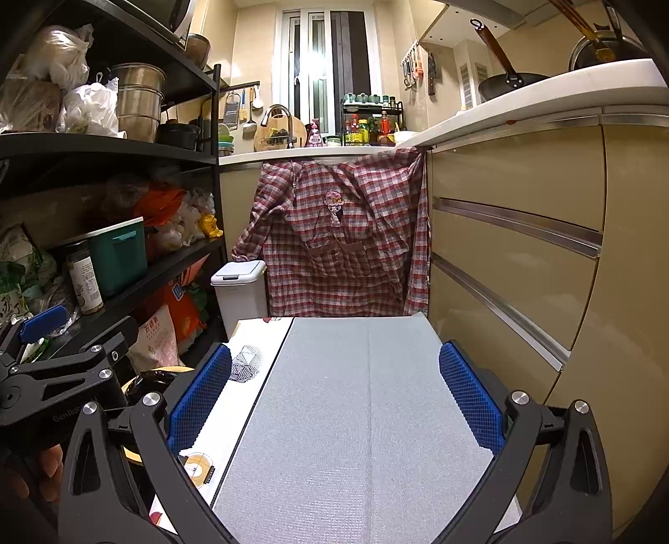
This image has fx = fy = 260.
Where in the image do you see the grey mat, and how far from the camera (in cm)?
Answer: <356, 418>, 37.3 centimetres
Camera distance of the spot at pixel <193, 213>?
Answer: In this image, the depth of the spot at pixel <193, 213> is roughly 101.6 centimetres.
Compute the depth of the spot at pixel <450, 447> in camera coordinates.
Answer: In camera coordinates, the spot at pixel <450, 447> has a depth of 29.3 centimetres.
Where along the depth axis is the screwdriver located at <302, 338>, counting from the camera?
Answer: The camera can't see the screwdriver from here.
